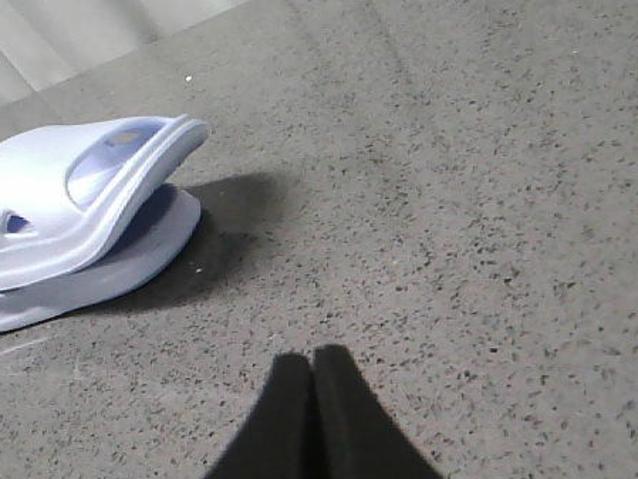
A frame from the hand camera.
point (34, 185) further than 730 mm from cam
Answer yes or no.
no
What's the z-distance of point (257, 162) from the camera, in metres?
0.423
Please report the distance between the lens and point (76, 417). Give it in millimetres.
337
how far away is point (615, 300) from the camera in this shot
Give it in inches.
9.0
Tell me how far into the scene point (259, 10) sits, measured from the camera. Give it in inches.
24.7
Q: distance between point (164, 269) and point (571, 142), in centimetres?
21.9
